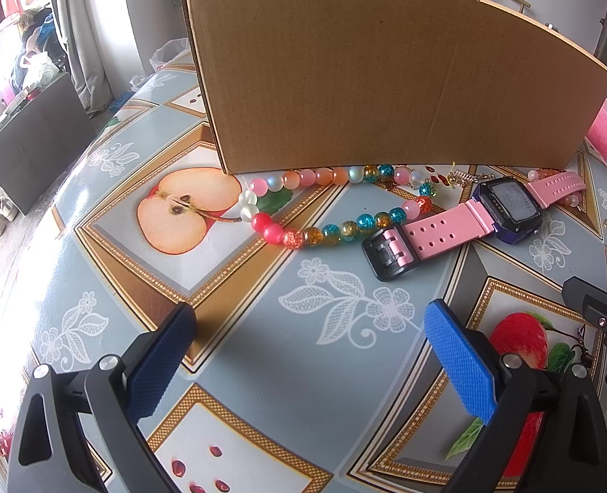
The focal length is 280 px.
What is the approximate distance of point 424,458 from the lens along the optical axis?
0.314 feet

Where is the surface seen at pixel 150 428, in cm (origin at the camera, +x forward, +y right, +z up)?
(10.6, -7.9, -9.5)

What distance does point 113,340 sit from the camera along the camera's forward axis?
0.128 metres

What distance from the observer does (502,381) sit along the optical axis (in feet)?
0.224

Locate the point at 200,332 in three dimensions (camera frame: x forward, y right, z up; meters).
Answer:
(0.133, -0.053, -0.045)

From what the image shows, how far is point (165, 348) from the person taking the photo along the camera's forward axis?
0.326 feet

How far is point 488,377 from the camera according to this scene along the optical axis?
2.74 inches

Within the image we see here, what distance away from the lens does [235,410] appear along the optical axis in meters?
0.113

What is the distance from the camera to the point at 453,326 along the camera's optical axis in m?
0.100

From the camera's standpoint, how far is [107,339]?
0.128m

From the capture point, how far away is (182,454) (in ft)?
0.328
